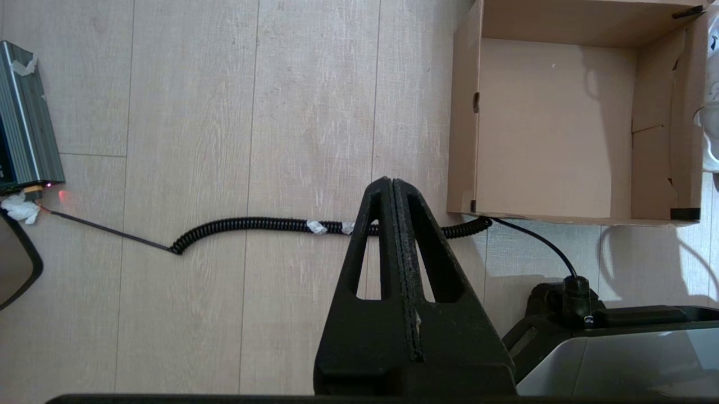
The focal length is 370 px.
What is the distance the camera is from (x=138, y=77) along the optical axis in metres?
0.62

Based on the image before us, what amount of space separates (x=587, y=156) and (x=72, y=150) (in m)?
0.89

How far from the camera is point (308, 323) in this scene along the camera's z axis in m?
0.63

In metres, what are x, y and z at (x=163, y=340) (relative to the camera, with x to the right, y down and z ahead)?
(-0.332, 0.229, 0.622)

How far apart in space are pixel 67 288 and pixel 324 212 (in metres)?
0.45

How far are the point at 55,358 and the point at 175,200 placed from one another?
0.33m

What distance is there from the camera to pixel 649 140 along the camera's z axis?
61.5 centimetres

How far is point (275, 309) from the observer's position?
2.069 feet

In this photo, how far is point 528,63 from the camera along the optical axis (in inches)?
25.41

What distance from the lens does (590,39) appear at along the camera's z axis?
63.0 centimetres

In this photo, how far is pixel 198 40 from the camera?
62.7cm

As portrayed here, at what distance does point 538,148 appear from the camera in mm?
646

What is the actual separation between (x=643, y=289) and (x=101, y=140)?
99.0cm

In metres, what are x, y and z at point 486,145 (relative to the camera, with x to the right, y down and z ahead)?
(0.223, -0.109, 0.639)

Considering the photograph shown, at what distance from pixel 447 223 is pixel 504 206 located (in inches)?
4.14

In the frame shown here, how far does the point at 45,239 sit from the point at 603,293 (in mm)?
974

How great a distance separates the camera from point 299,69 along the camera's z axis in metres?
0.64

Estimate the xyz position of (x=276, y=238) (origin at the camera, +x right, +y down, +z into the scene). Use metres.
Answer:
(-0.141, 0.055, 0.632)
